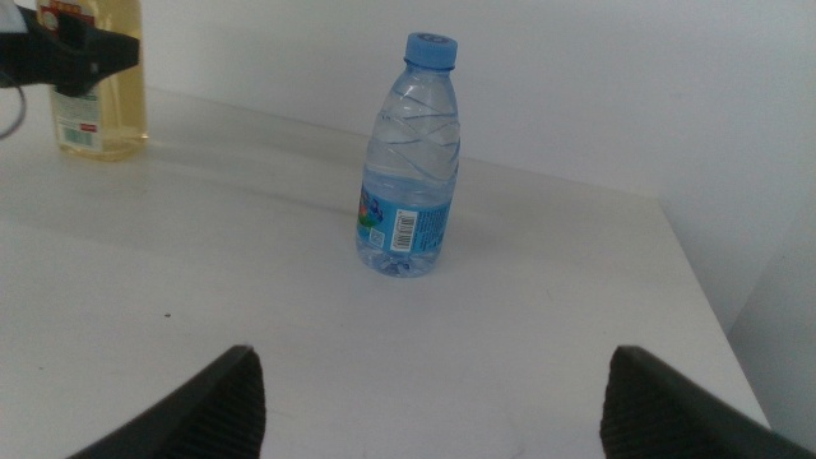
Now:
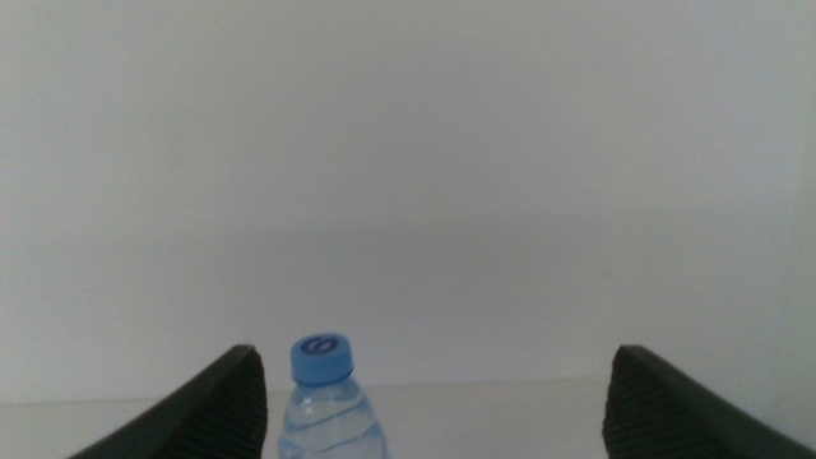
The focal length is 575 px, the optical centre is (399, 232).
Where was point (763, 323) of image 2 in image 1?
[791, 178]
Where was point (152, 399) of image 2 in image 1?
[240, 108]
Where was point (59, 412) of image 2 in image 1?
[160, 98]
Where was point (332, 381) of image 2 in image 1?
[436, 69]
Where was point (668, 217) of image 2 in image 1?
[746, 54]
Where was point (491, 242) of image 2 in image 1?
[574, 37]
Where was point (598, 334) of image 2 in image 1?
[641, 151]
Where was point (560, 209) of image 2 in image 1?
[649, 20]
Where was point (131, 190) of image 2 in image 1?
out of view
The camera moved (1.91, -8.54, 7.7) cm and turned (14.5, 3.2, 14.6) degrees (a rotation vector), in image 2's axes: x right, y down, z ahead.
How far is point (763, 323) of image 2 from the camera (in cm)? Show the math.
Same point in image 1: (791, 178)
Lens distortion: small
Without the rotation = (791, 178) rotated by (-14.5, -3.2, -14.6) degrees = (735, 233)
Shift in y = 233 - 323 = -90 px
Pixels from centre = 233 - 232 = 1 px
Depth = (focal length * move down - pixels from centre * move ahead) / shift = (575 * (-8.54) - 1 * 7.7) / (-90) = (-4910.5 - 7.7) / (-90) = -4918.2 / (-90) = 54.6 cm
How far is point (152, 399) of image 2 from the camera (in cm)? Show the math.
Same point in image 1: (240, 108)
Lens distortion: small
Without the rotation = (240, 108) rotated by (-14.5, -3.2, -14.6) degrees = (199, 301)
Shift in y = 301 - 399 = -98 px
Pixels from centre = 301 - 232 = 69 px
Depth = (focal length * move down - pixels from centre * move ahead) / shift = (575 * (-8.54) - 69 * 7.7) / (-98) = (-4910.5 - 531.3) / (-98) = -5441.8 / (-98) = 55.5 cm
